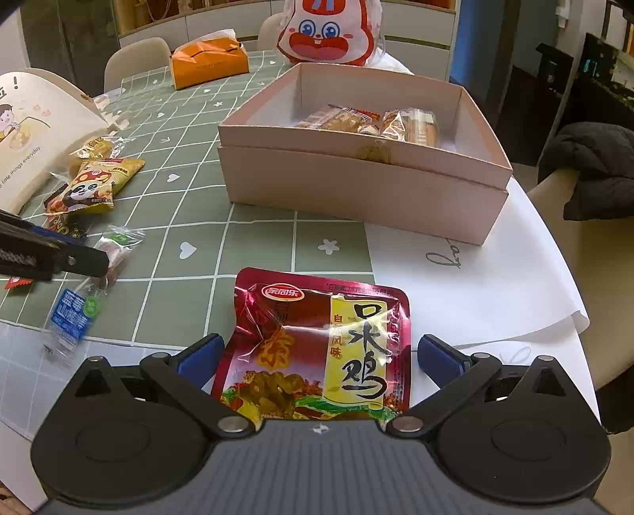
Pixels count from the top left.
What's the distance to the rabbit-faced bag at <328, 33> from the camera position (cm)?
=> Along the camera's viewing axis, the rabbit-faced bag at <328, 33> is 42.6 cm out.
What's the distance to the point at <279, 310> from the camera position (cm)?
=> Along the camera's viewing axis, the point at <279, 310> is 14.5 cm out.
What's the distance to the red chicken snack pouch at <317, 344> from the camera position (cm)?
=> Along the camera's viewing axis, the red chicken snack pouch at <317, 344> is 13.6 cm out.
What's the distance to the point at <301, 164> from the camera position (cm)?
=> Along the camera's viewing axis, the point at <301, 164> is 18.5 cm out.
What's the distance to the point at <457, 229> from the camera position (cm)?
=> Along the camera's viewing axis, the point at <457, 229> is 19.2 cm out.
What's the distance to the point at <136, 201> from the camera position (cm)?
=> Along the camera's viewing axis, the point at <136, 201> is 23.2 cm out.
